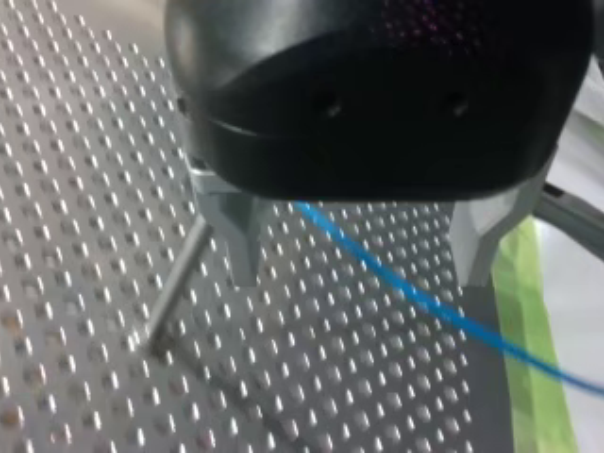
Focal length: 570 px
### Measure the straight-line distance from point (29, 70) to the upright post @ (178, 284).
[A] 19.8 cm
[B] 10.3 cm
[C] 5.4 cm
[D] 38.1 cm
[A] 19.8 cm

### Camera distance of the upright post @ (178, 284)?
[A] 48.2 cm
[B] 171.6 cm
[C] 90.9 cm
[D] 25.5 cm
[D] 25.5 cm

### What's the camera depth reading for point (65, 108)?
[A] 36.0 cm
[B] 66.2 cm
[A] 36.0 cm

